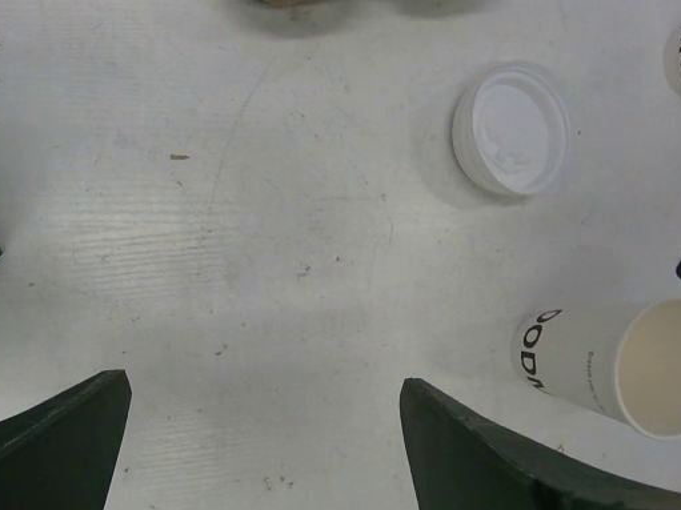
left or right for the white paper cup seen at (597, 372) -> right
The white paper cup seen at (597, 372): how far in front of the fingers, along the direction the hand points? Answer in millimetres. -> approximately 100 mm
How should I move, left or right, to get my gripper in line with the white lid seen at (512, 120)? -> right
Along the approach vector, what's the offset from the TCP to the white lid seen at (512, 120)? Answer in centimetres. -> approximately 28.0 cm
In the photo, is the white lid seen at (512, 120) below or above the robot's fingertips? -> above
